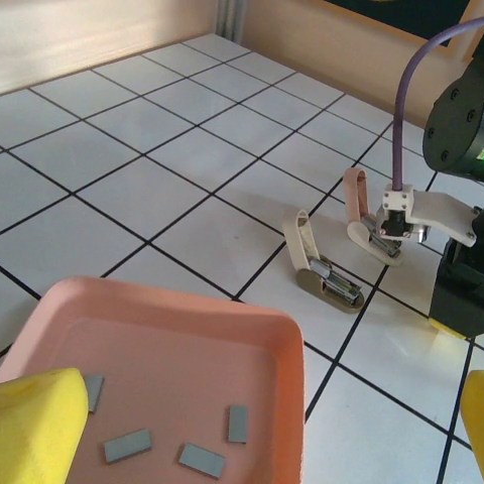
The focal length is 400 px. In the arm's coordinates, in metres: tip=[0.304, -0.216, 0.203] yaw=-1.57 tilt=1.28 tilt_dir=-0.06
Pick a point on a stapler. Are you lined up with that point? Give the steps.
Stapler: at (330, 277)
Where the gripper would land if lowered straight down: below the picture
Gap right in the picture: about 0.087 m
Gap up in the picture: about 0.199 m
Picture right, in the arm's axes = (cos(yaw), sin(yaw)) = (cos(-1.57), sin(-1.57)) = (0.001, -1.000)
Picture up, in the arm's axes = (-sin(yaw), cos(yaw)) = (1.000, 0.001)
Move = gap right * picture right + gap up * picture up = 0.087 * (0.001, -1.000) + 0.199 * (1.000, 0.001) = (0.199, -0.087) m
New position = tip + move = (0.304, -0.216) + (0.199, -0.087) = (0.503, -0.303) m
Distance to move = sqrt(0.199^2 + (-0.087)^2) = 0.217 m
Lined up (within 0.02 m)? 0.217 >= 0.02, so no
